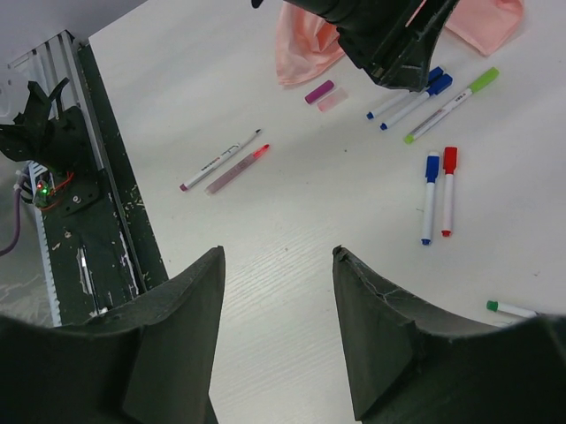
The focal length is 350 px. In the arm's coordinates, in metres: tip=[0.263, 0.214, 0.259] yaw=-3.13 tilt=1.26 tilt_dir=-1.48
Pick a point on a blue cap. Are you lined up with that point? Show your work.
Blue cap: pixel (433, 161)
Going straight down, the gripper lands at: (333, 307)
Offset right in the image ≈ 0.124 m
Offset up in the image ≈ 0.158 m
Image right, in the arm's axes = (cos(yaw), sin(yaw)) = (cos(-3.13), sin(-3.13)) = (-1.000, -0.012)
Image up, in the arm's axes = (-sin(yaw), cos(yaw)) = (0.012, -1.000)
Move = offset right × image right + offset up × image up = 0.124 × (-1.000, -0.012) + 0.158 × (0.012, -1.000) = (-0.122, -0.159) m
Target = tip + move = (0.263, 0.214) + (-0.122, -0.159) = (0.141, 0.055) m
Distance to move = √((-0.122)² + (-0.159)²) = 0.200 m
Lined up (within 0.02 m)? 0.200 ≥ 0.02, so no
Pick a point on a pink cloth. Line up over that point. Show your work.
Pink cloth: pixel (307, 48)
Going straight down, the gripper lands at: (333, 307)
Offset right in the image ≈ -0.017 m
Offset up in the image ≈ 0.354 m
Image right, in the arm's axes = (cos(yaw), sin(yaw)) = (cos(-3.13), sin(-3.13)) = (-1.000, -0.012)
Image up, in the arm's axes = (-sin(yaw), cos(yaw)) = (0.012, -1.000)
Move = offset right × image right + offset up × image up = -0.017 × (-1.000, -0.012) + 0.354 × (0.012, -1.000) = (0.021, -0.354) m
Target = tip + move = (0.263, 0.214) + (0.021, -0.354) = (0.284, -0.140) m
Distance to move = √(0.021² + (-0.354)²) = 0.355 m
Lined up already (within 0.02 m)? 0.355 ≥ 0.02, so no
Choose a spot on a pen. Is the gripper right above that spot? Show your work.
Pen: pixel (213, 165)
Going straight down, the gripper lands at: (333, 307)
Offset right in the image ≈ -0.153 m
Offset up in the image ≈ 0.190 m
Image right, in the arm's axes = (cos(yaw), sin(yaw)) = (cos(-3.13), sin(-3.13)) = (-1.000, -0.012)
Image up, in the arm's axes = (-sin(yaw), cos(yaw)) = (0.012, -1.000)
Move = offset right × image right + offset up × image up = -0.153 × (-1.000, -0.012) + 0.190 × (0.012, -1.000) = (0.155, -0.188) m
Target = tip + move = (0.263, 0.214) + (0.155, -0.188) = (0.418, 0.026) m
Distance to move = √(0.155² + (-0.188)²) = 0.244 m
Lined up (within 0.02 m)? 0.244 ≥ 0.02, so no
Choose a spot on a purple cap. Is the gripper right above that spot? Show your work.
Purple cap: pixel (317, 93)
Going straight down, the gripper lands at: (333, 307)
Offset right in the image ≈ -0.007 m
Offset up in the image ≈ 0.281 m
Image right, in the arm's axes = (cos(yaw), sin(yaw)) = (cos(-3.13), sin(-3.13)) = (-1.000, -0.012)
Image up, in the arm's axes = (-sin(yaw), cos(yaw)) = (0.012, -1.000)
Move = offset right × image right + offset up × image up = -0.007 × (-1.000, -0.012) + 0.281 × (0.012, -1.000) = (0.010, -0.281) m
Target = tip + move = (0.263, 0.214) + (0.010, -0.281) = (0.273, -0.067) m
Distance to move = √(0.010² + (-0.281)²) = 0.281 m
Lined up (within 0.02 m)? 0.281 ≥ 0.02, so no
